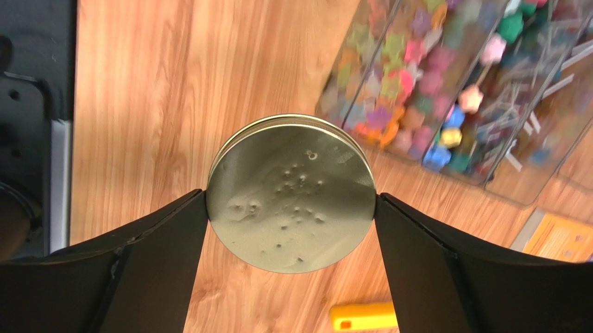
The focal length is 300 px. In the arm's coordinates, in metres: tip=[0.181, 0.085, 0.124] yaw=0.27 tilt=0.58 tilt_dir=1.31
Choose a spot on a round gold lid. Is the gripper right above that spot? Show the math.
Round gold lid: pixel (291, 193)
Where the gripper would land: (291, 199)
Gap right in the picture ≈ -0.003 m
Gap up in the picture ≈ 0.009 m
Picture right, in the arm's axes = (cos(yaw), sin(yaw)) = (cos(0.27), sin(0.27)) = (0.964, 0.267)
Picture up, in the arm's axes = (-sin(yaw), cos(yaw)) = (-0.267, 0.964)
Move = gap right · picture right + gap up · picture up = -0.003 · (0.964, 0.267) + 0.009 · (-0.267, 0.964) = (-0.005, 0.008) m
Goal = tip + move = (0.181, 0.085) + (-0.005, 0.008) = (0.176, 0.093) m
Distance to move = √((-0.005)² + 0.008²) = 0.009 m
Lined up (within 0.02 m)? 0.009 < 0.02, so yes
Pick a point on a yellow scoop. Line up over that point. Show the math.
Yellow scoop: pixel (365, 316)
Where the gripper would land: (291, 199)
Gap right in the picture ≈ 0.116 m
Gap up in the picture ≈ -0.225 m
Picture right, in the arm's axes = (cos(yaw), sin(yaw)) = (cos(0.27), sin(0.27)) = (0.964, 0.267)
Picture up, in the arm's axes = (-sin(yaw), cos(yaw)) = (-0.267, 0.964)
Move = gap right · picture right + gap up · picture up = 0.116 · (0.964, 0.267) + (-0.225) · (-0.267, 0.964) = (0.172, -0.186) m
Goal = tip + move = (0.181, 0.085) + (0.172, -0.186) = (0.353, -0.101) m
Distance to move = √(0.172² + (-0.186)²) = 0.253 m
Lined up before the move (within 0.02 m)? 0.253 ≥ 0.02, so no
